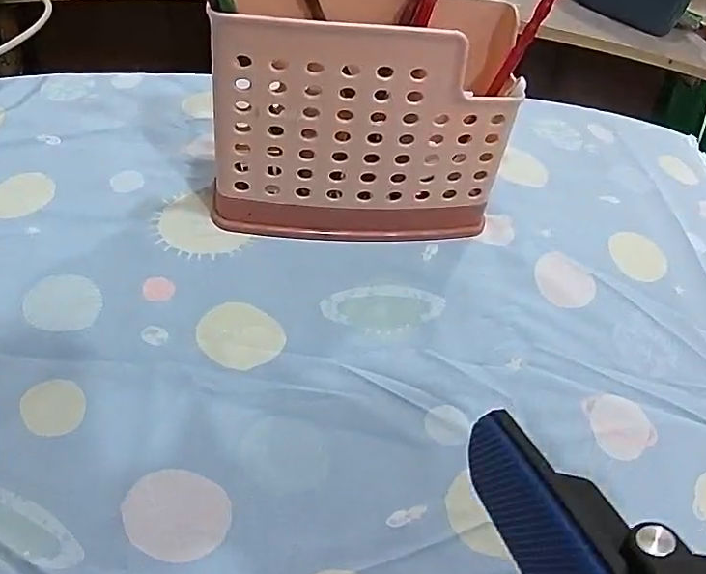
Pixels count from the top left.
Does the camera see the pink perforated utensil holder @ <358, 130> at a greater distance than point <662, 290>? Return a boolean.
False
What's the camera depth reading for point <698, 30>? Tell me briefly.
Point <698, 30> appears at a camera distance of 81.4 centimeters.
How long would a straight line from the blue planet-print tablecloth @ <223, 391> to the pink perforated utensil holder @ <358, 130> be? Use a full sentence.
The distance separating the blue planet-print tablecloth @ <223, 391> and the pink perforated utensil holder @ <358, 130> is roughly 15.9 centimeters.
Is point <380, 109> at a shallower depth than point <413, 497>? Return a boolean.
False
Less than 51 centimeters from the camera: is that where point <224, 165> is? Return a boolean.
True
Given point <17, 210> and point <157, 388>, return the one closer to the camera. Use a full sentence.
Between point <157, 388> and point <17, 210>, the nearer to the camera turns out to be point <157, 388>.
